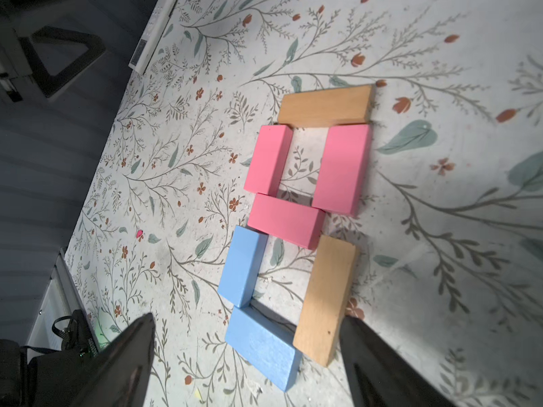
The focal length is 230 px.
Estimate the distance from the camera to the pink crossbar seen at (344, 161). In centimeters, please. Approximately 16.3 centimeters
How far does the hand have to reach forward to get level with the blue block seen at (256, 336)? In centimeters, please. Approximately 5.1 centimeters
If the jaws kept going straight ahead, would they pass within 3 centimeters of the pink crossbar seen at (344, 161)? Answer yes or no. No
How far is the plain tan wooden brick seen at (331, 277) from the end of the gripper fingers? In centimeters, please. Approximately 7.9 centimeters
Relative to the gripper, how far over to the left or right is the blue block seen at (256, 336)? In centimeters, please. Right by 0.4 centimeters
